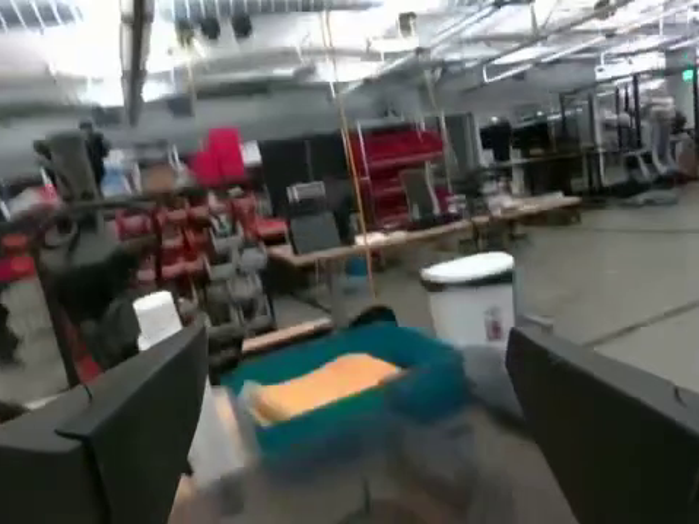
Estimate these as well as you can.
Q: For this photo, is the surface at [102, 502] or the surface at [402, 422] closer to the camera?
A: the surface at [102, 502]
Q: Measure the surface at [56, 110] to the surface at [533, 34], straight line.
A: 4.82 meters
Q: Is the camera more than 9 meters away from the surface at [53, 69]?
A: no
